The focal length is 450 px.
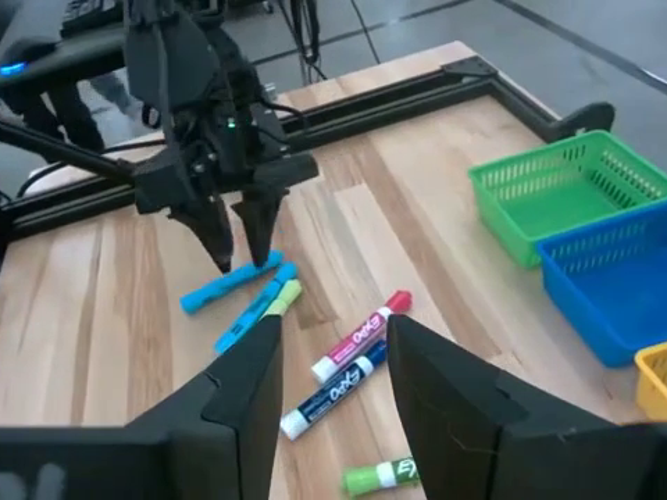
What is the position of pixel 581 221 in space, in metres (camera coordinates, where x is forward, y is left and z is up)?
(0.486, -0.253, 0.029)

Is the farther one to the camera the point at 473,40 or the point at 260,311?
the point at 473,40

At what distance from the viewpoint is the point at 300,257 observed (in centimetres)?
50.7

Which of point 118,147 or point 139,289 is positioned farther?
point 118,147

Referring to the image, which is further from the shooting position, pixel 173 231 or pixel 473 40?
pixel 473 40

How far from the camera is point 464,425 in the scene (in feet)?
0.23

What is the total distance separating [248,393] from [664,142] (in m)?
2.20

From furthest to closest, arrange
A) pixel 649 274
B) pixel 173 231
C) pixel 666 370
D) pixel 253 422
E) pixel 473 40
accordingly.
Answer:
pixel 473 40, pixel 173 231, pixel 649 274, pixel 666 370, pixel 253 422

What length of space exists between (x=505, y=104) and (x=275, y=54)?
2.52 m

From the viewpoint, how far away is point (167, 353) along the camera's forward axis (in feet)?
1.45

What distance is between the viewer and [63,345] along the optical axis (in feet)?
1.52

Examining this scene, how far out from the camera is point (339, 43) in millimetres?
2833

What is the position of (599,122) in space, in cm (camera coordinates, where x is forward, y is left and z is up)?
(55.3, -30.8, 14.8)

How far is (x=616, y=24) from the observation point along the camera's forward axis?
246.7 centimetres

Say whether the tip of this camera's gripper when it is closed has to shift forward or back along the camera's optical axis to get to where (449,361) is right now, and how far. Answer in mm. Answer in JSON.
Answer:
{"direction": "back", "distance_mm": 29}

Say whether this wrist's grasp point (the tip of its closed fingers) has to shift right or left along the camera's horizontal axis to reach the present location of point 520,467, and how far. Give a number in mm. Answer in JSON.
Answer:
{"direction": "right", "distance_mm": 22}

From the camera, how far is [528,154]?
1.604ft

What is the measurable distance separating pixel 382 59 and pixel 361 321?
2457 mm

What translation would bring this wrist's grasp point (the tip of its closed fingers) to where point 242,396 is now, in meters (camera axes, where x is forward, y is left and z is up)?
(-0.044, 0.014, -0.002)

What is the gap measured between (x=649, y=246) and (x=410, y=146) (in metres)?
0.29

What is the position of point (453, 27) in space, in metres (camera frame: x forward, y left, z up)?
(2.744, -0.704, 1.323)

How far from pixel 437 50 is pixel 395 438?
25.68 inches

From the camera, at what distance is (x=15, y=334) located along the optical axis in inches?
19.04

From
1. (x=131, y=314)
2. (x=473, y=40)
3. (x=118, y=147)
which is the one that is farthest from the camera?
(x=473, y=40)

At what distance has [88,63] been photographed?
0.89 metres

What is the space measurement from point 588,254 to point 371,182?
25.2 centimetres

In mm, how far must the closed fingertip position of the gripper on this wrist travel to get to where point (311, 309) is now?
351
